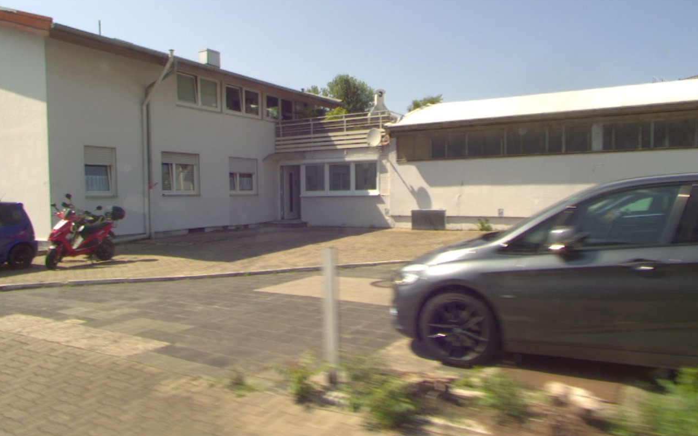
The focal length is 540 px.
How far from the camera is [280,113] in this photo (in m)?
22.1

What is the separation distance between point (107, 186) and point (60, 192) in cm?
162

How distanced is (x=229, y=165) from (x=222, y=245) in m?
5.85

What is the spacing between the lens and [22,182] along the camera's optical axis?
13837mm

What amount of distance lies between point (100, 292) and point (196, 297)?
66.1 inches

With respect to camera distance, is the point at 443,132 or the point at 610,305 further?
the point at 443,132

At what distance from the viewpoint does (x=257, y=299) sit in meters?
7.39

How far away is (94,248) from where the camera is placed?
11442mm

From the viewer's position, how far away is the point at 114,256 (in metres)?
12.3

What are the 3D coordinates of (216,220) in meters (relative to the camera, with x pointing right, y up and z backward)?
(-4.69, -0.07, -18.63)

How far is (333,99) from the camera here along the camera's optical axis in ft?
79.8

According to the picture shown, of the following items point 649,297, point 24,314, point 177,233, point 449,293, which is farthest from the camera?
point 177,233

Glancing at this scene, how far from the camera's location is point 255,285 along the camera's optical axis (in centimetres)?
860

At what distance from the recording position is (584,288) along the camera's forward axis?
4154mm

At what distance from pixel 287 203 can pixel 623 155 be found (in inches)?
481

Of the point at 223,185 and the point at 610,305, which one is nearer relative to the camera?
the point at 610,305

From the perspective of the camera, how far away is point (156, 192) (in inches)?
641

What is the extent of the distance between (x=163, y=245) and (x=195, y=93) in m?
5.94

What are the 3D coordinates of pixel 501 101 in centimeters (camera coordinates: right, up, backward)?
(570, 423, -2049)

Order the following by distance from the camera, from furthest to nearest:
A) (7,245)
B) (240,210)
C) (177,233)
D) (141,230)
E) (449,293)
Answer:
1. (240,210)
2. (177,233)
3. (141,230)
4. (7,245)
5. (449,293)

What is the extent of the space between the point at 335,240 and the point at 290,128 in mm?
7798

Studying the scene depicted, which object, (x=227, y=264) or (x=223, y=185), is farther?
(x=223, y=185)

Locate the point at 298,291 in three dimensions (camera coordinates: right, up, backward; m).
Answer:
(-0.77, -1.06, -8.06)
